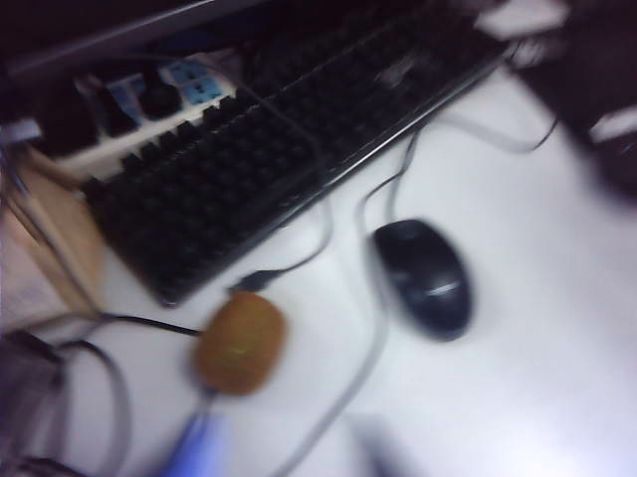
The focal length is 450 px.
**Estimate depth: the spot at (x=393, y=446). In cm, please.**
30.6

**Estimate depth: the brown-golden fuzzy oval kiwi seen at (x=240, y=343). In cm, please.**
30.0

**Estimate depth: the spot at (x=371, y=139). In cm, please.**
41.9

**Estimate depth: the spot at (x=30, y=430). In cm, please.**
32.1

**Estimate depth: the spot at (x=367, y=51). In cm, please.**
46.4

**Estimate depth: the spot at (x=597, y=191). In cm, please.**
41.2

